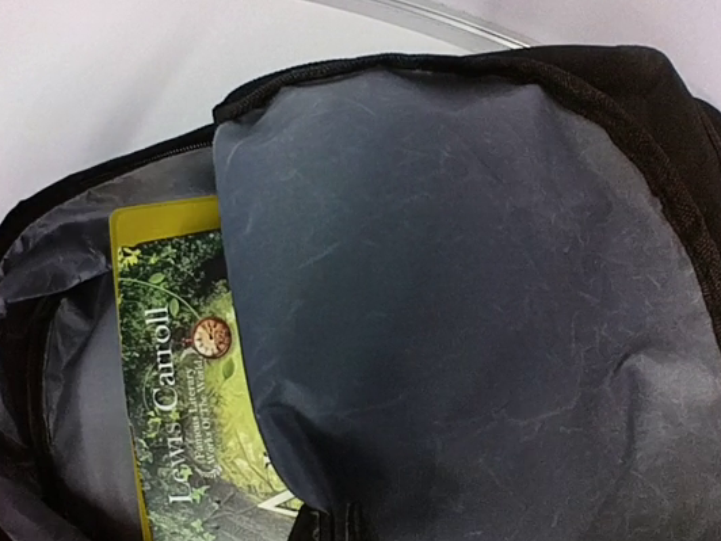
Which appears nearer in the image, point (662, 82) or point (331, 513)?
point (331, 513)

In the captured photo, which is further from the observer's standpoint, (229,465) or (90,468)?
(90,468)

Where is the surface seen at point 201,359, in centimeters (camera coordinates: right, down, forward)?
(-6.4, 3.6, 17.9)

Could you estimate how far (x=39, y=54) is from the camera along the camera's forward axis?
323mm

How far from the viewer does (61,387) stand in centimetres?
23.7

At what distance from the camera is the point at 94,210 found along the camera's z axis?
21.8 centimetres

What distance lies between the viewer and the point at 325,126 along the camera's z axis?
142 mm

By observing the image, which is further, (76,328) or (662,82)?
(76,328)

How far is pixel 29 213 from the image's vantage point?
20.4 centimetres

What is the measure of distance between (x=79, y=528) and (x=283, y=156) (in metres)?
0.252

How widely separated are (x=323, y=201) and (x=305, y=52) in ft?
0.710

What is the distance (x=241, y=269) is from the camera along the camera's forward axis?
12.9cm

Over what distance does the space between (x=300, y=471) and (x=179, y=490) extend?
0.339 ft

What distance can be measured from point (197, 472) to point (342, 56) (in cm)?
27.1

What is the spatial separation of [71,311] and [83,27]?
0.866 ft

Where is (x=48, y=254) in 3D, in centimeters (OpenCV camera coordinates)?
(-17.4, -1.0, 22.1)

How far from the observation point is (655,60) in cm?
19.5

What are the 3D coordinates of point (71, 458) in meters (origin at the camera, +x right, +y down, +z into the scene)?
(-0.172, 0.112, 0.226)

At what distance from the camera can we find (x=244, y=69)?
0.303 metres

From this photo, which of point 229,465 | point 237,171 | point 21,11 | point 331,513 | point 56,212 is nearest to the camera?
point 331,513

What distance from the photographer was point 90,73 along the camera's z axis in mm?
312

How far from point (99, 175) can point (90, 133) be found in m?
0.130

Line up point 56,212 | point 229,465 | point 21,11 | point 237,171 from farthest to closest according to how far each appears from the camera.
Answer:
1. point 21,11
2. point 56,212
3. point 229,465
4. point 237,171
